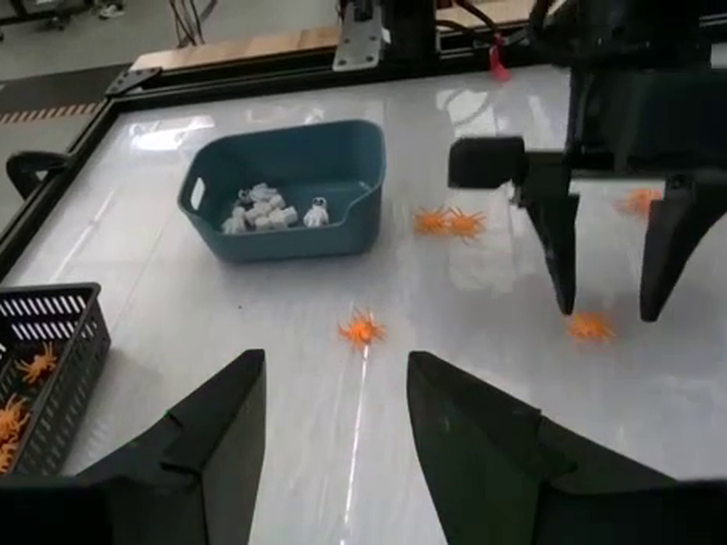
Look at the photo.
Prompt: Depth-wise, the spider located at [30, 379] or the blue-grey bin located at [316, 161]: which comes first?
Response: spider

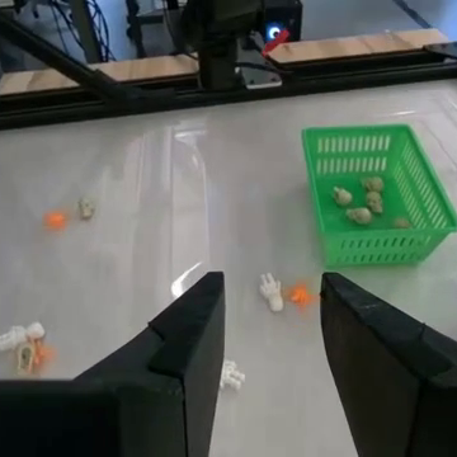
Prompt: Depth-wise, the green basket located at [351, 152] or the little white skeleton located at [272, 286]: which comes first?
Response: little white skeleton

